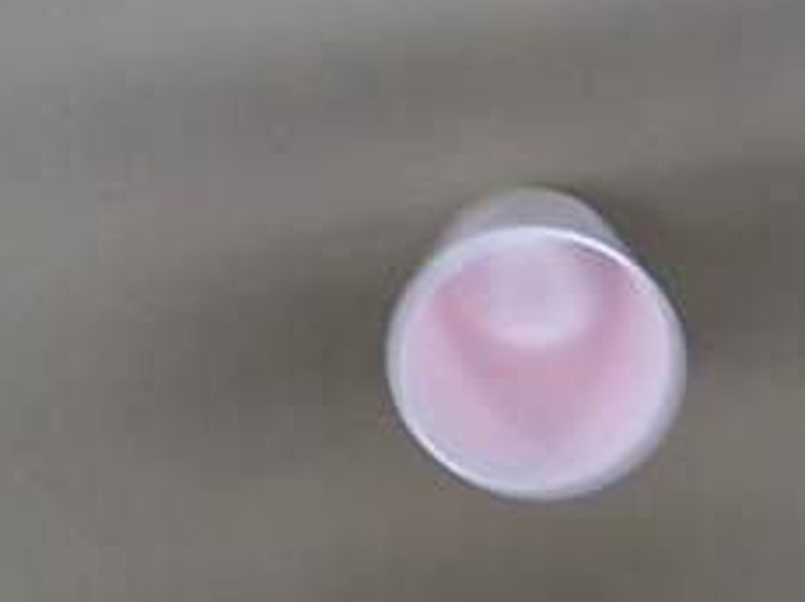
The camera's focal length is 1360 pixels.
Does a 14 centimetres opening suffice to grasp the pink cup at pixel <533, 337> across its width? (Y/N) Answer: Y
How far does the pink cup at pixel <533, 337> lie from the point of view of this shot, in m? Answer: Somewhere near 0.431 metres.
